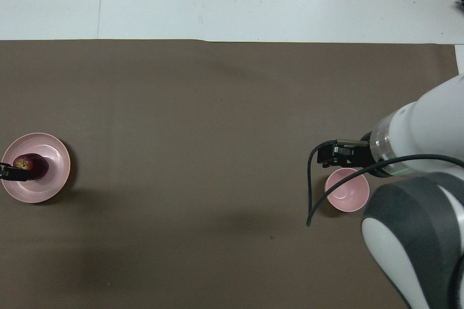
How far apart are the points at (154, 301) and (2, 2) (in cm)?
105.4
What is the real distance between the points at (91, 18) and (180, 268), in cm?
82.3
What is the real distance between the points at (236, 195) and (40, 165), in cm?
54.9
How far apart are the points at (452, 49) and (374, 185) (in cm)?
51.1
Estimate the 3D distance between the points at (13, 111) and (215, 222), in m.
0.693
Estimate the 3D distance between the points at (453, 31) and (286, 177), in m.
0.726
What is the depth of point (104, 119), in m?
0.891
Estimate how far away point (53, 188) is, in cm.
84.9
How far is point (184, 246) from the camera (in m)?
0.845
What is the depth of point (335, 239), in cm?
85.2
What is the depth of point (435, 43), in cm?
92.6
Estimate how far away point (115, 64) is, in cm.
92.2
